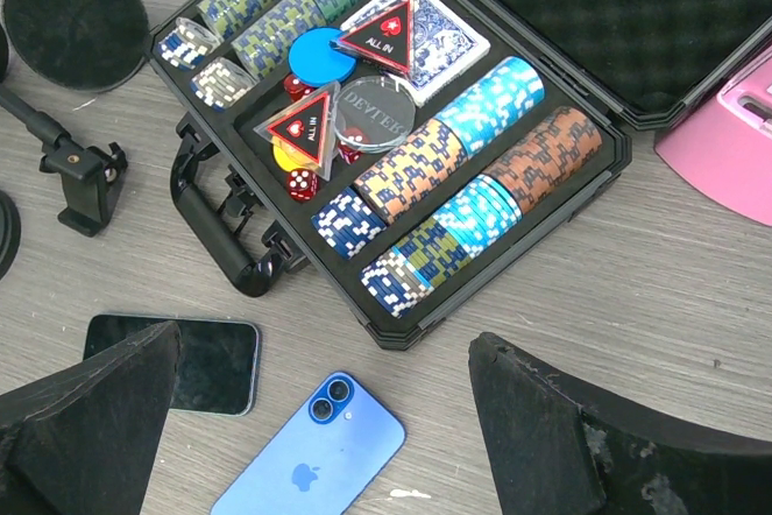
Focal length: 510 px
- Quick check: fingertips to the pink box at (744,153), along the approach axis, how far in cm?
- 17.8 centimetres.
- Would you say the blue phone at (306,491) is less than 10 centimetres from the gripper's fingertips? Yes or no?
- No.
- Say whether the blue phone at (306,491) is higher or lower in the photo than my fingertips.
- Lower.
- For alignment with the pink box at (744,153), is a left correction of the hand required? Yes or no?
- No.
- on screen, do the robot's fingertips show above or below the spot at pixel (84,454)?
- Above.
